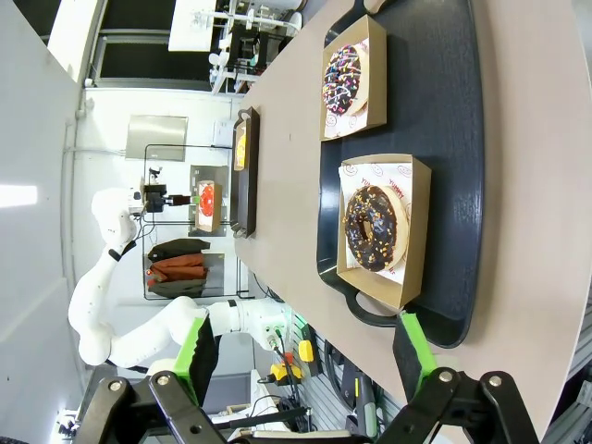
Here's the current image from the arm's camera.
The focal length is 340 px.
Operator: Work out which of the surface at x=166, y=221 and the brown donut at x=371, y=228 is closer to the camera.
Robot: That's the brown donut at x=371, y=228.
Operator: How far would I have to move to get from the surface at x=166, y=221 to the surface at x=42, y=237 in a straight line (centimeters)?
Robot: 166.4 centimeters or so.
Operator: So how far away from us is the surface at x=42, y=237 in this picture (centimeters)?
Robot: The depth is 279.1 centimeters.
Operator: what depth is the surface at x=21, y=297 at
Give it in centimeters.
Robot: About 227.8 centimeters from the camera.
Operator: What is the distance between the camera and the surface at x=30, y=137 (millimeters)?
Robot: About 2379 millimeters.
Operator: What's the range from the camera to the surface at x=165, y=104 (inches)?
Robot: Depth: 155.4 inches.
